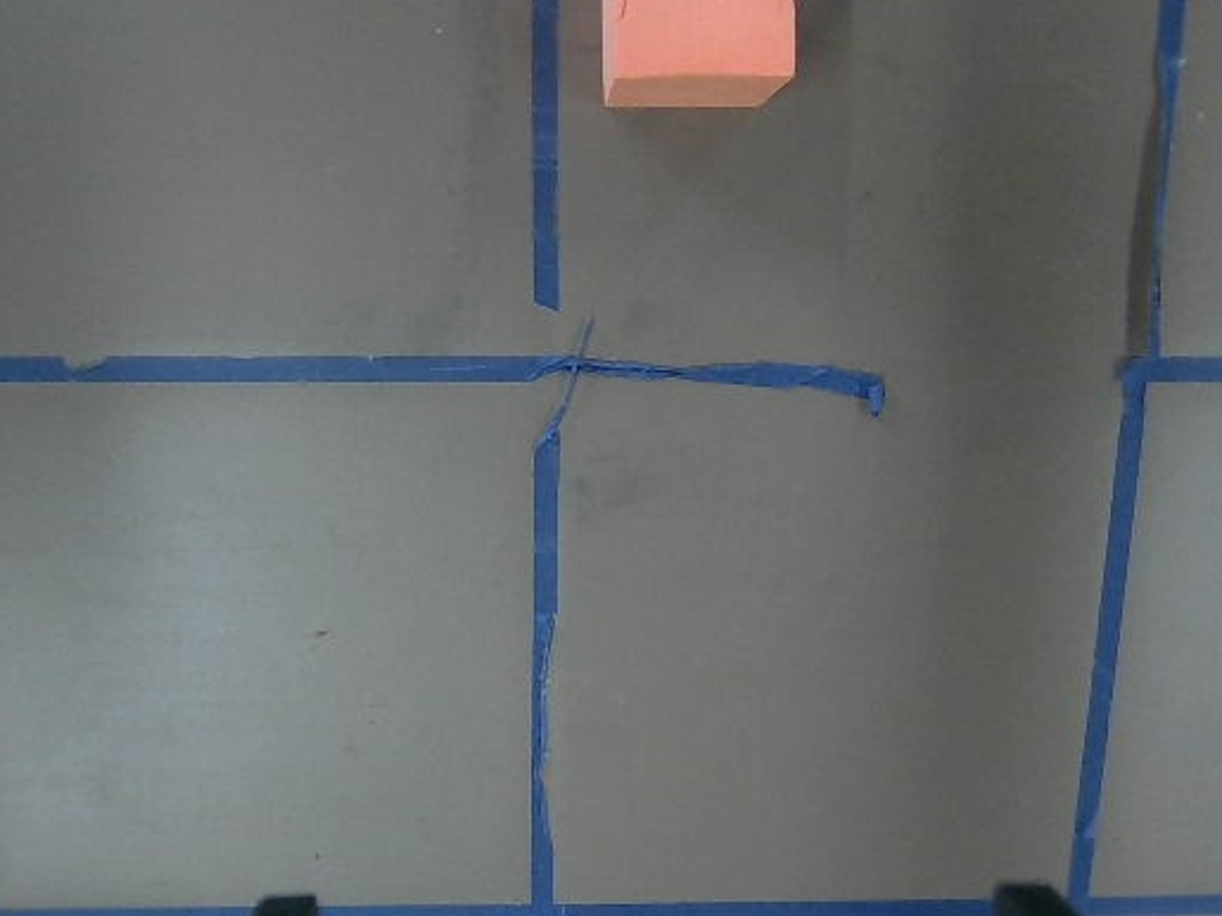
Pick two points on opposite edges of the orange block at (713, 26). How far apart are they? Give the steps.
Actual size ≈ 6.2 cm
Endpoints: (603, 26), (793, 26)
Size in the image = 793 - 603 = 190 px
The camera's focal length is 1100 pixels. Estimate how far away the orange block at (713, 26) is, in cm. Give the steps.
Distance from the camera = focal length · actual size / size in the image = 1100 · 6.2 / 190 = 35.9 cm
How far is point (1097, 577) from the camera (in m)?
0.458
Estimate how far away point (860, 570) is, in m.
0.455
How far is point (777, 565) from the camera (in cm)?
45.4
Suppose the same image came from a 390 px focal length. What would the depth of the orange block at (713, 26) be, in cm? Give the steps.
Distance from the camera = focal length · actual size / size in the image = 390 · 6.2 / 190 = 12.7 cm
